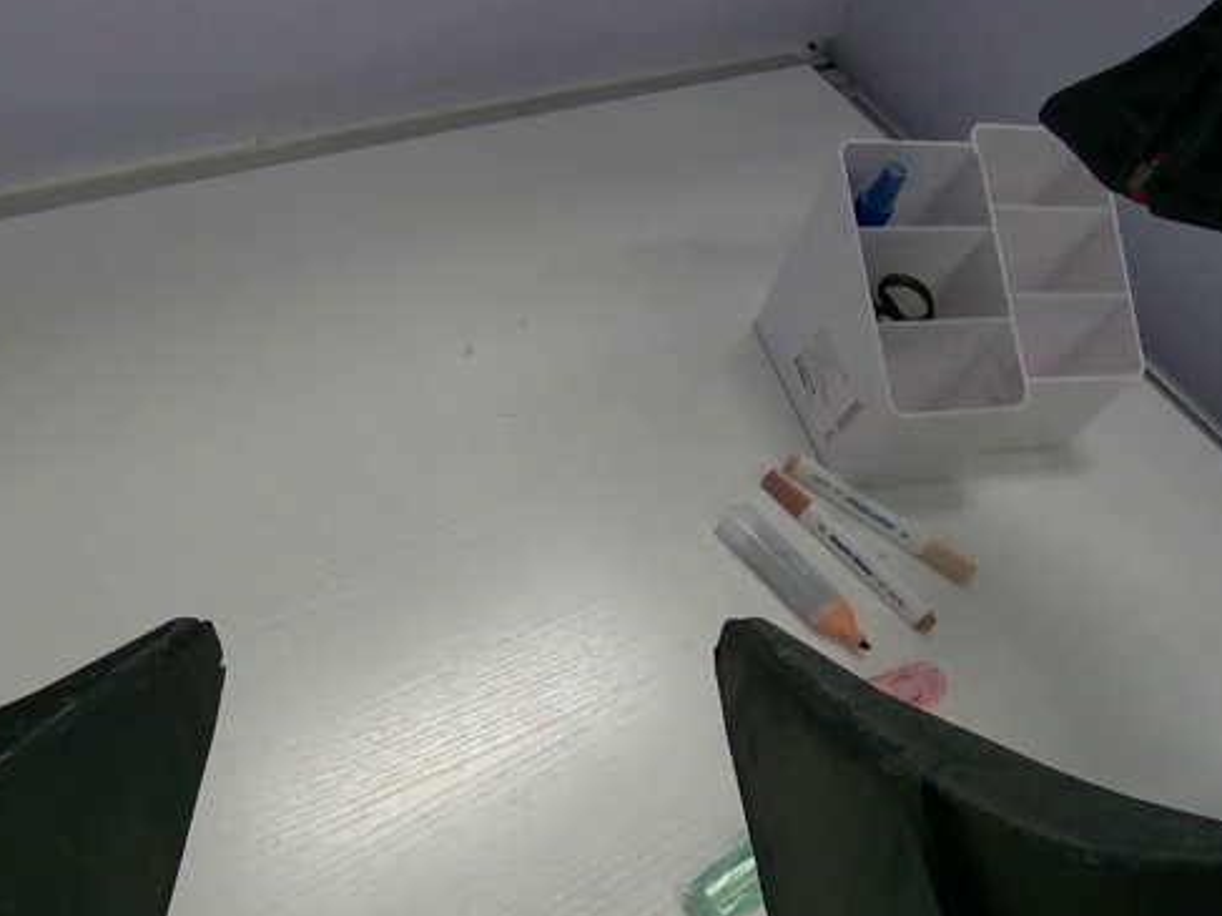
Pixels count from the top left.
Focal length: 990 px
how wide the white organizer tray is? In mm, please. Roughly is fine.
Answer: 223 millimetres.
How far back from the lens is the white organizer tray? In mm, please. Roughly is fine.
Answer: 586 millimetres.
